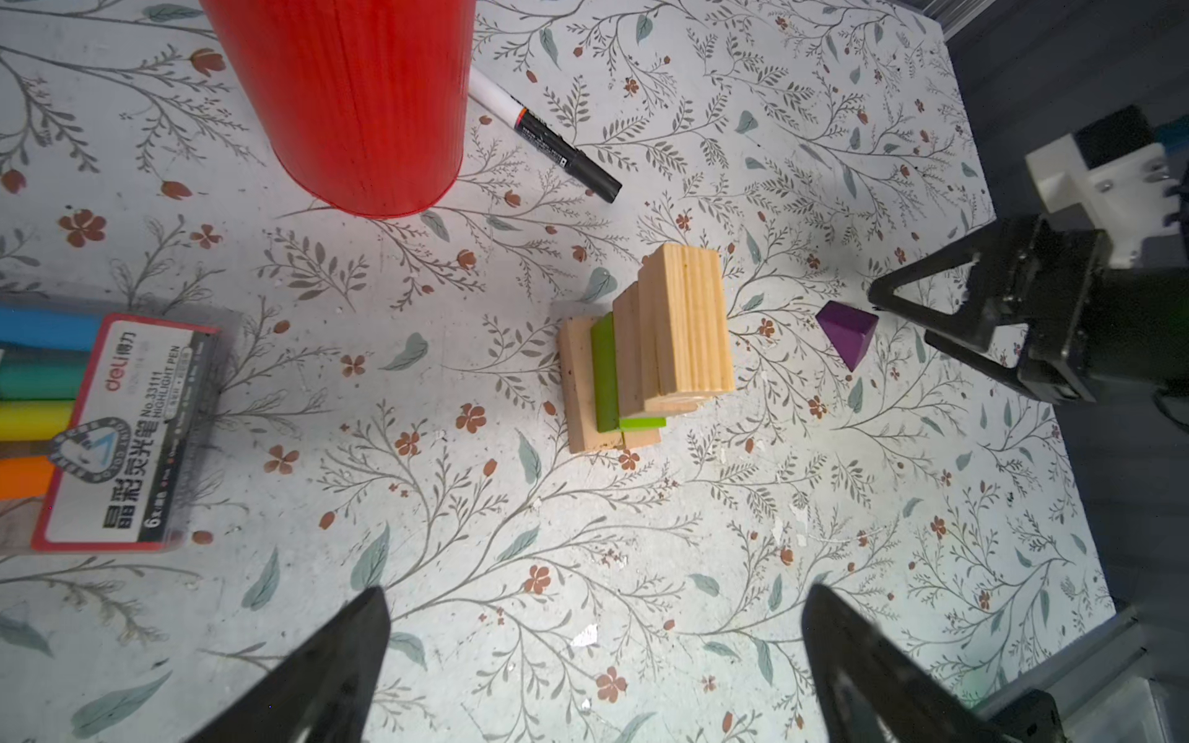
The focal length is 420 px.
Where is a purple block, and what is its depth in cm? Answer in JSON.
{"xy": [846, 332], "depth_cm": 35.5}
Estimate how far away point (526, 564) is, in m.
0.243
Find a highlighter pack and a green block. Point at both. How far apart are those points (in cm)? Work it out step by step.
Highlighter pack: at (109, 425), depth ≈ 17.5 cm
Green block: at (605, 373), depth ≈ 23.4 cm
Difference in the image plane ≈ 21.1 cm
Depth difference = 23.4 − 17.5 = 5.9 cm
Distance = √(difference in the image plane² + depth difference²) = √(21.1² + 5.9²) = 21.9 cm
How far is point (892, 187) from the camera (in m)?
0.451
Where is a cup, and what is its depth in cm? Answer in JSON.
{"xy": [354, 103], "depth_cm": 17.3}
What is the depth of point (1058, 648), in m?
0.406
